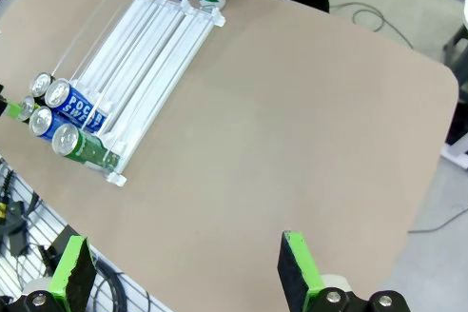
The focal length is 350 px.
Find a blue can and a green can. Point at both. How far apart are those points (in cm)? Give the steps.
Blue can: pixel (44, 123), depth ≈ 54.0 cm
Green can: pixel (75, 145), depth ≈ 50.8 cm
Difference in the image plane ≈ 7.7 cm
Depth difference = 54.0 - 50.8 = 3.2 cm
Total distance = √(difference in the image plane² + depth difference²) = √(7.7² + 3.2²) = 8.3 cm
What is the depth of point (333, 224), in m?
0.488
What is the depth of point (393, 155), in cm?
48.8
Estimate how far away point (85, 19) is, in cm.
79.5
